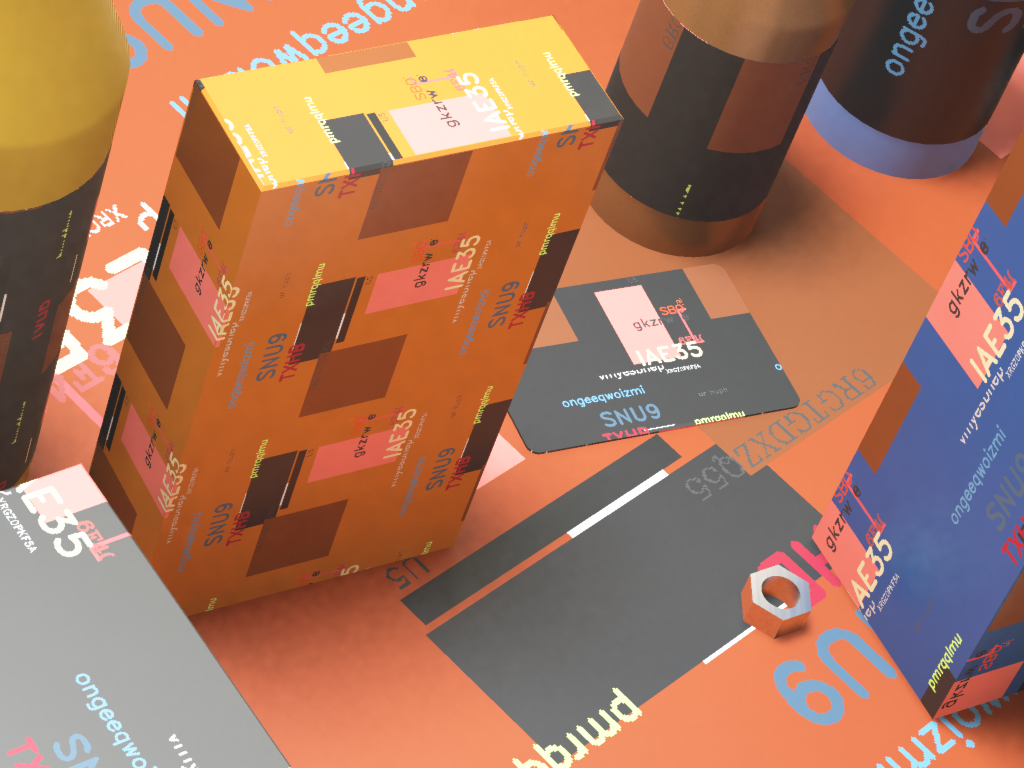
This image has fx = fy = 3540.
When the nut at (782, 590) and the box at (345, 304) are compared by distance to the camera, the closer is the box.
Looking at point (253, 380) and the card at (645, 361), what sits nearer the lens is point (253, 380).
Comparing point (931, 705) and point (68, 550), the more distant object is point (931, 705).
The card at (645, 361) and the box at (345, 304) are 7.4 inches apart.
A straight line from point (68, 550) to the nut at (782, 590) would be 8.9 inches long.
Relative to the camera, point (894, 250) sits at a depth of 40.7 inches.
